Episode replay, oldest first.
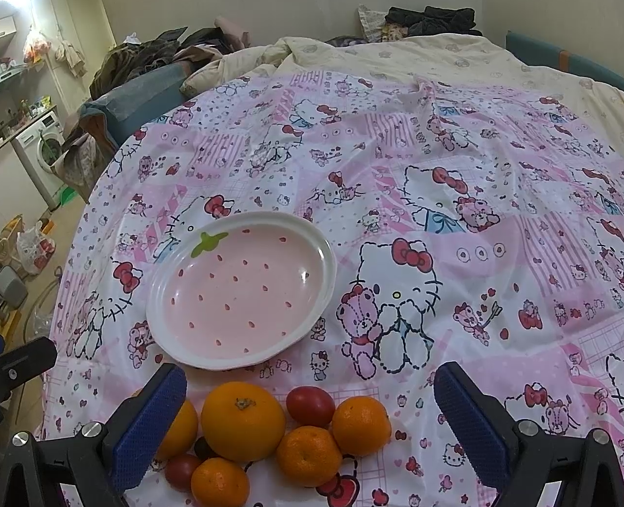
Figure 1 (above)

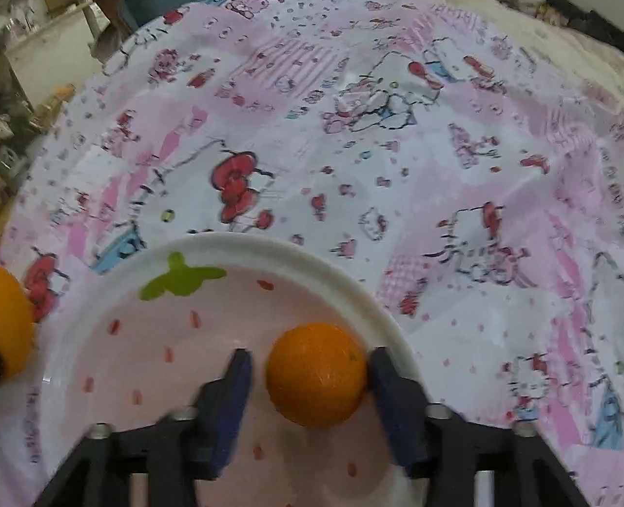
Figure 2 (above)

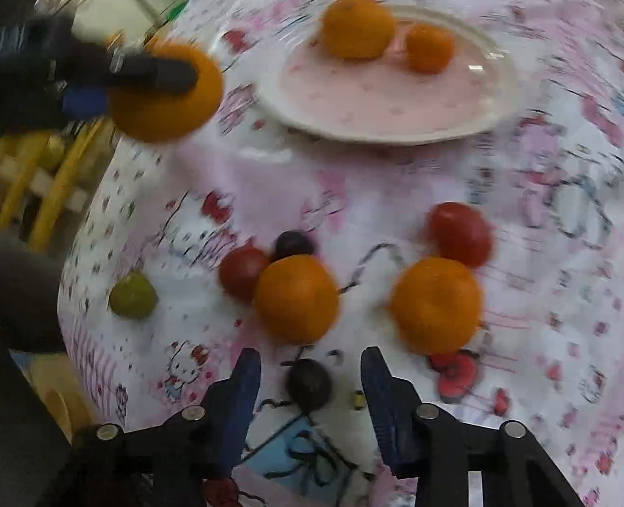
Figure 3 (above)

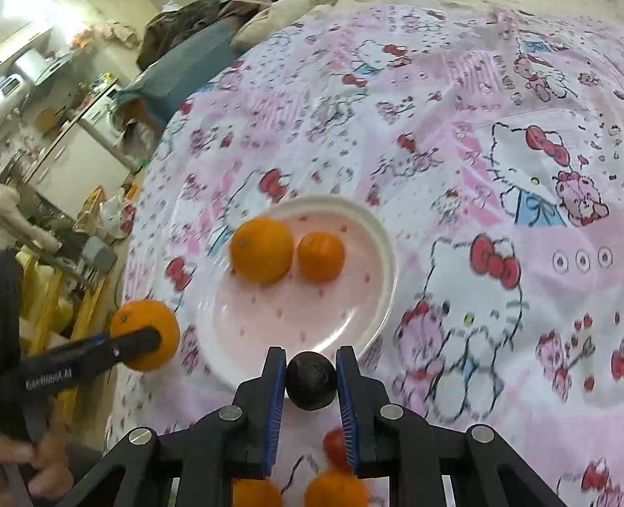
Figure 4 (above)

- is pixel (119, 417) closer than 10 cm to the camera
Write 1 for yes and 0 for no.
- 0
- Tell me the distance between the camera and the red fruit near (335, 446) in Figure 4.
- Roughly 16.9 cm.
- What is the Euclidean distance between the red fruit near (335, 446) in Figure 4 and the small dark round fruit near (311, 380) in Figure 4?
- Around 10.4 cm.
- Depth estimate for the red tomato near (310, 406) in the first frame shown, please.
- It's roughly 19.3 cm from the lens.
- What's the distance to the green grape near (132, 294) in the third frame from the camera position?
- Approximately 15.8 cm.
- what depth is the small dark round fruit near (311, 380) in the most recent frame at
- Looks like 10.5 cm.
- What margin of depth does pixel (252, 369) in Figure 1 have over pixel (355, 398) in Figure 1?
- 5.2 cm.
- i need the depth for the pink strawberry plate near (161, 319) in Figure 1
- It's about 26.7 cm away.
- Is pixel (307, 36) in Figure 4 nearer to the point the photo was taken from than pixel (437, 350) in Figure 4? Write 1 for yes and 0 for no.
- 0
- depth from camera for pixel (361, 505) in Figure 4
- Somewhere near 13.8 cm.
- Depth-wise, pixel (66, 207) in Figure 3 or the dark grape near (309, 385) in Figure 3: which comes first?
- It looks like the dark grape near (309, 385) in Figure 3 is nearer.
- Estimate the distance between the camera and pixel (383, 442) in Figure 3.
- It's about 7.3 cm away.
